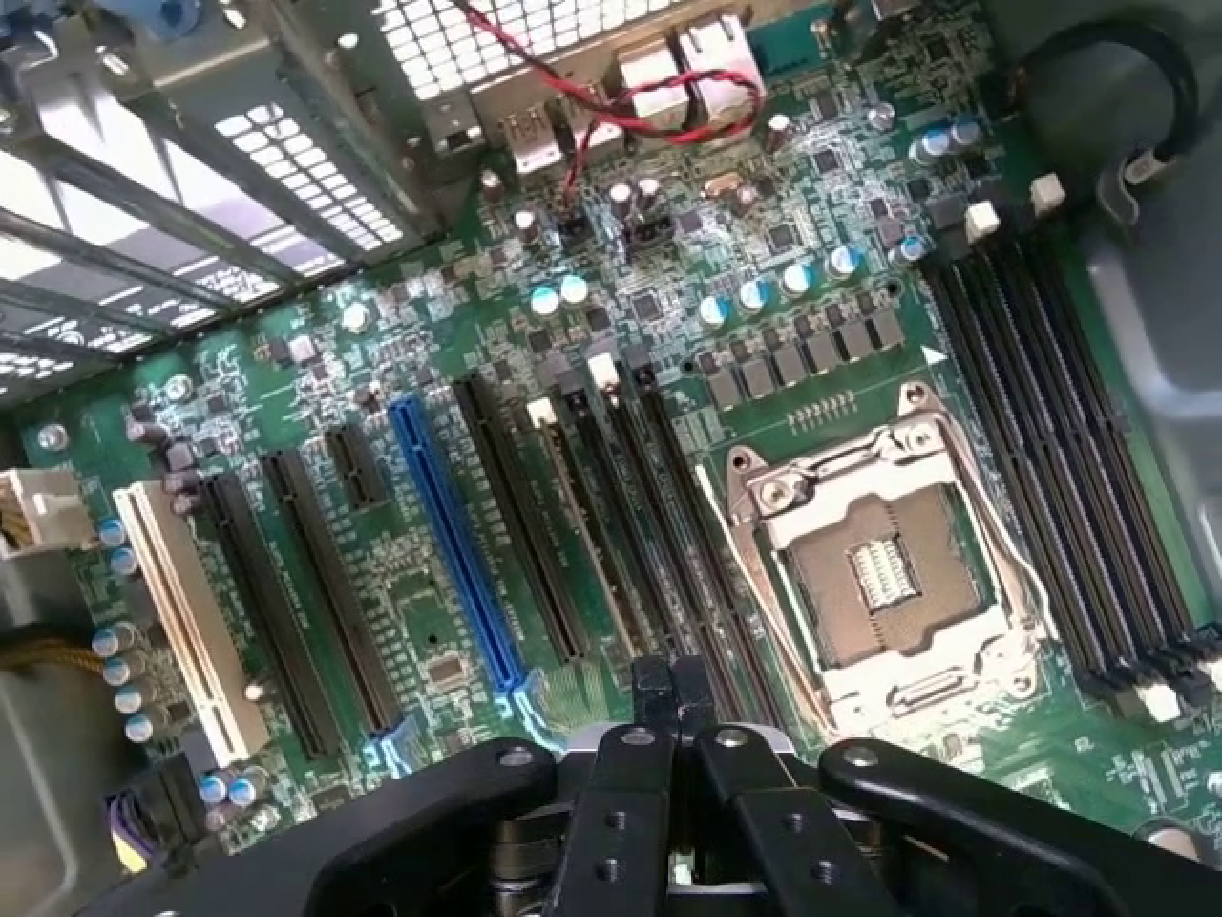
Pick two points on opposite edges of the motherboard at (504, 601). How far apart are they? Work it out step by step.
Physical span ≈ 31.6 cm
Edge pixels: (131, 739), (1122, 375)
Span in the image = √((1122 − 131)² + (739 − 375)²) = 1056 px
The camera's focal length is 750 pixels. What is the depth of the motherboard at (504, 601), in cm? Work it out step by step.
Distance from the camera = focal length × physical span / span in the image = 750 × 31.6 / 1056 = 22.4 cm
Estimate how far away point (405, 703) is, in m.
0.229
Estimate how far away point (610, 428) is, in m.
0.227
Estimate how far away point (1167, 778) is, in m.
0.227
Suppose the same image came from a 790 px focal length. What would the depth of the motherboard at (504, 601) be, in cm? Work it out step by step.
Distance from the camera = focal length × physical span / span in the image = 790 × 31.6 / 1056 = 23.6 cm
